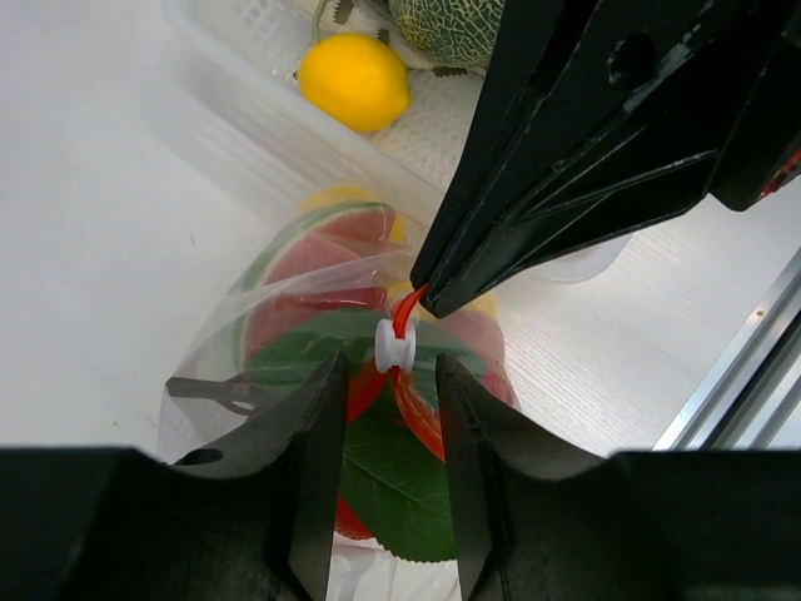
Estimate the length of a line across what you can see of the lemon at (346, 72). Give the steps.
Actual size ≈ 8.0 cm
Endpoints: (311, 49), (404, 110)
Size in the image = √((404 - 311)² + (110 - 49)²) = 111 px
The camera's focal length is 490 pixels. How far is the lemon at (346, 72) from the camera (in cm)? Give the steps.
Distance = focal length × actual size / size in the image = 490 × 8.0 / 111 = 35.3 cm
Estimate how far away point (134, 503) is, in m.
0.038
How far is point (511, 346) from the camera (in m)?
0.383
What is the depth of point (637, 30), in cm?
7.8
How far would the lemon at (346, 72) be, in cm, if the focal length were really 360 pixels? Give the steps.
Distance = focal length × actual size / size in the image = 360 × 8.0 / 111 = 25.9 cm
